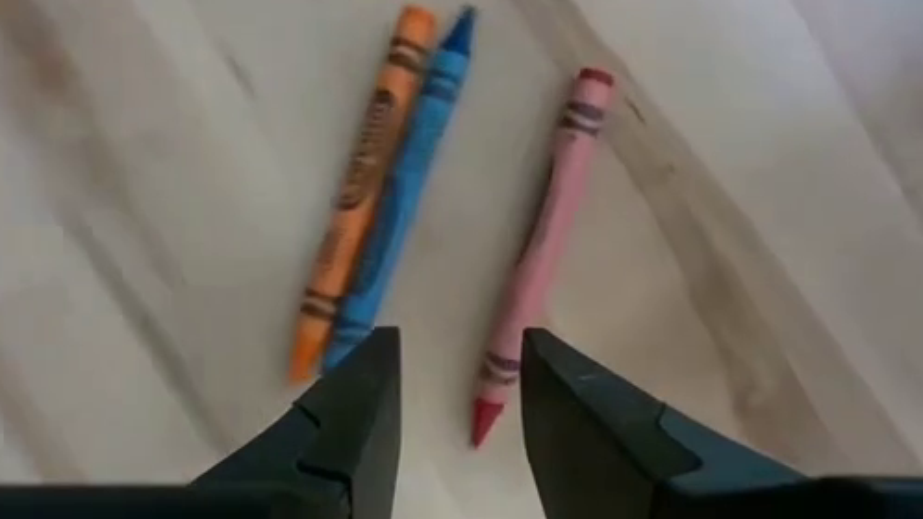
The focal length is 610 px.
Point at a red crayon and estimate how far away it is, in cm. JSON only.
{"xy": [542, 249], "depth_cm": 14.2}
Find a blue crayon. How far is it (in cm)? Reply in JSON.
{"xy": [404, 186], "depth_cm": 13.9}
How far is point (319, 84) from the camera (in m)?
0.144
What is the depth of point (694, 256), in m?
0.145
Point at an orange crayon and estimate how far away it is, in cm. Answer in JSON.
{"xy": [364, 180], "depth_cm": 14.0}
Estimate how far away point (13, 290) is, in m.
0.149
